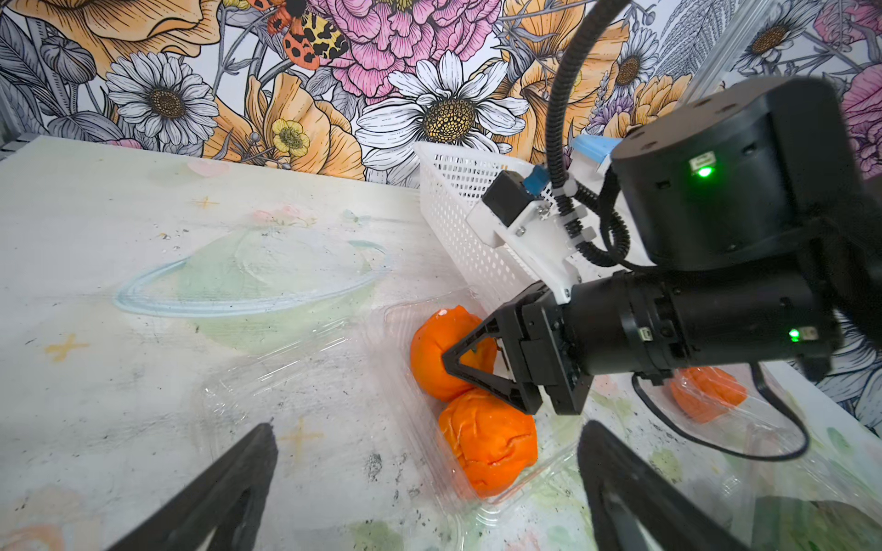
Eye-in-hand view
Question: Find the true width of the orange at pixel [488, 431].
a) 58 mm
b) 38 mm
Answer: a

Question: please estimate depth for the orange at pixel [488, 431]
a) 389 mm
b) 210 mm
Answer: b

